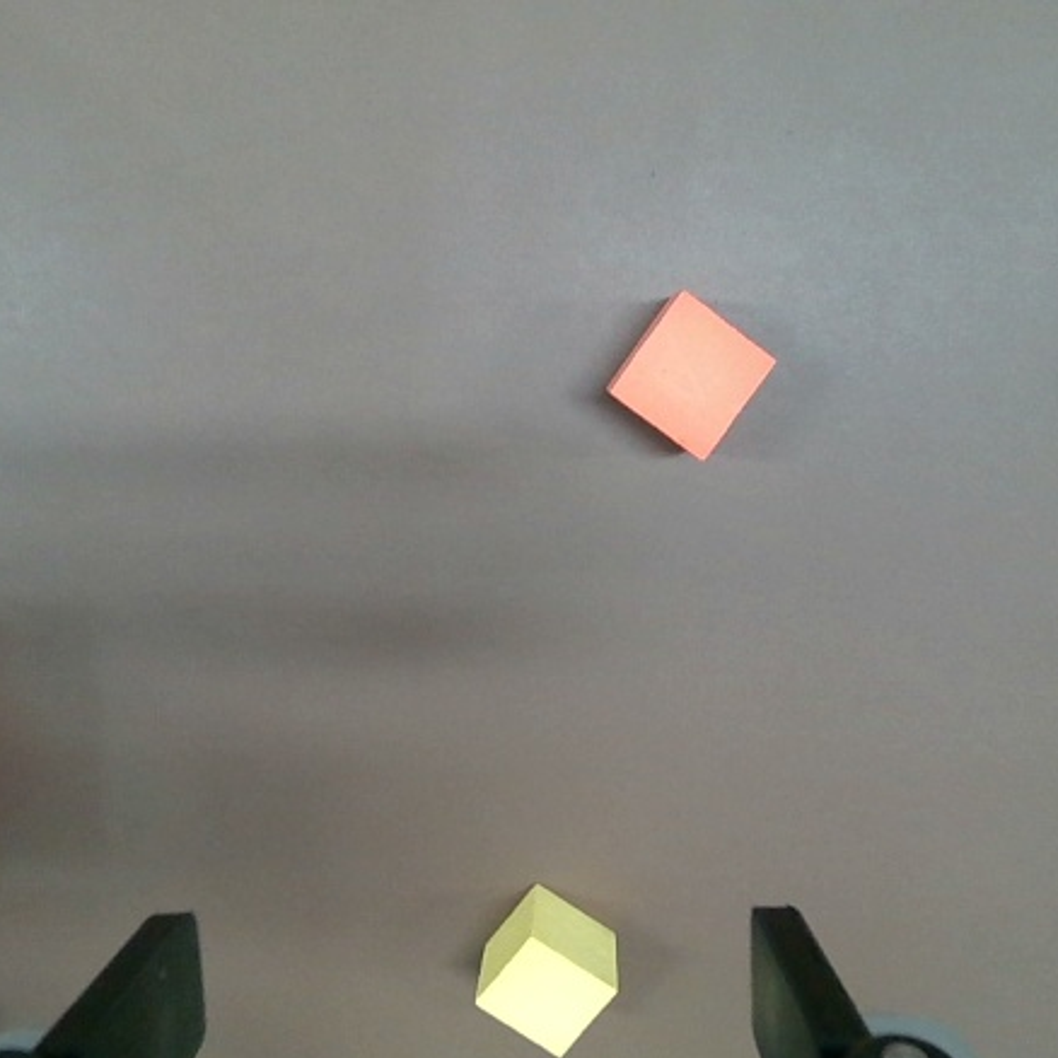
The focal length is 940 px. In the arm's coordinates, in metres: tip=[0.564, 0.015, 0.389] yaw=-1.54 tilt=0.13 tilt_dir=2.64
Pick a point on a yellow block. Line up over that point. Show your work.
Yellow block: pixel (547, 967)
Where the gripper would land: (558, 532)
Gap right in the image ≈ -0.007 m
Gap up in the image ≈ -0.250 m
Image right, in the arm's axes = (cos(yaw), sin(yaw)) = (cos(-1.54), sin(-1.54)) = (0.031, -1.000)
Image up, in the arm's axes = (-sin(yaw), cos(yaw)) = (1.000, 0.031)
Move = gap right * image right + gap up * image up = -0.007 * (0.031, -1.000) + (-0.250) * (1.000, 0.031) = (-0.250, -0.001) m
Goal = tip + move = (0.564, 0.015) + (-0.250, -0.001) = (0.314, 0.014) m
Length of the move = sqrt((-0.250)^2 + (-0.001)^2) = 0.250 m
Already lined up (within 0.02 m)? 0.250 >= 0.02, so no
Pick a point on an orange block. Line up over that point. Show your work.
Orange block: pixel (692, 373)
Where the gripper would land: (558, 532)
Gap right in the image ≈ 0.069 m
Gap up in the image ≈ 0.091 m
Image right, in the arm's axes = (cos(yaw), sin(yaw)) = (cos(-1.54), sin(-1.54)) = (0.031, -1.000)
Image up, in the arm's axes = (-sin(yaw), cos(yaw)) = (1.000, 0.031)
Move = gap right * image right + gap up * image up = 0.069 * (0.031, -1.000) + 0.091 * (1.000, 0.031) = (0.093, -0.066) m
Goal = tip + move = (0.564, 0.015) + (0.093, -0.066) = (0.657, -0.051) m
Length of the move = sqrt(0.093^2 + (-0.066)^2) = 0.114 m
Already lined up (within 0.02 m)? 0.114 >= 0.02, so no
